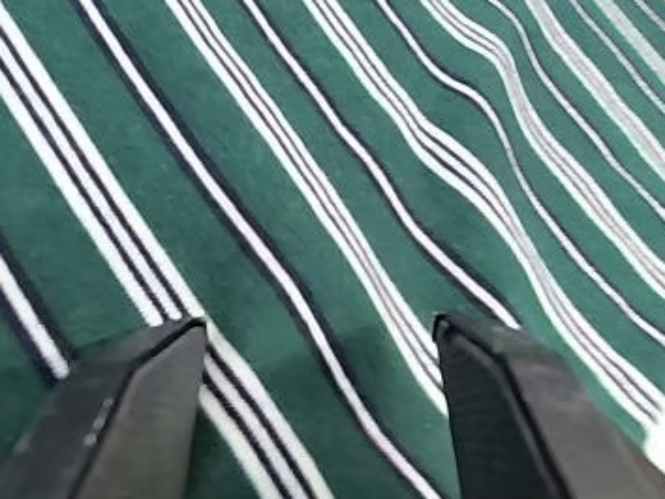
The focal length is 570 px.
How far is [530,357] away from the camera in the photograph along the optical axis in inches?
2.93

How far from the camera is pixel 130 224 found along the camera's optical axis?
112 millimetres

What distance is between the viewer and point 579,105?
19.8 cm

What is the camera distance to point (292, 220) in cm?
12.4

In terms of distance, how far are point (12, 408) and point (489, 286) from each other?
103mm

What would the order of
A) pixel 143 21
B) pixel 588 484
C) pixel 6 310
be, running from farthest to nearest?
pixel 143 21 > pixel 6 310 > pixel 588 484

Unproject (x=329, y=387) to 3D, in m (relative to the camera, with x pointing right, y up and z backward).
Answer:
(-0.001, -0.027, -0.111)

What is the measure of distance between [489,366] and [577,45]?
18.2cm

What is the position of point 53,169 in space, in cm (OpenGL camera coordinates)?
(-5.3, 1.5, -11.1)

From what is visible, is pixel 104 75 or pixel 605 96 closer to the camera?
pixel 104 75

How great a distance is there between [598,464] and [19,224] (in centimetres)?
9.9

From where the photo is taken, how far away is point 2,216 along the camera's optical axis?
0.340 ft

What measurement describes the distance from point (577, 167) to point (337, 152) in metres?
0.088

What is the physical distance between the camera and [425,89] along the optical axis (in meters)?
0.163

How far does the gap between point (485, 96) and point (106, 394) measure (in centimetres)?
14.1

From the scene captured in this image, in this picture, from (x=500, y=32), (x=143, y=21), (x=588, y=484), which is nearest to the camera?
(x=588, y=484)

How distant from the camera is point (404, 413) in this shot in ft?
0.373

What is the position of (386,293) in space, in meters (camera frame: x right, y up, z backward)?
(0.012, -0.010, -0.126)

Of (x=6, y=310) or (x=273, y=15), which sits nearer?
(x=6, y=310)

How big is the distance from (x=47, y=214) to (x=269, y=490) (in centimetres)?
6.5

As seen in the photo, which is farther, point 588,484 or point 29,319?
point 29,319

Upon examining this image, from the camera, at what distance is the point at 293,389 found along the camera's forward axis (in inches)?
4.27

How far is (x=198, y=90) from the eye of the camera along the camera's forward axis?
131mm
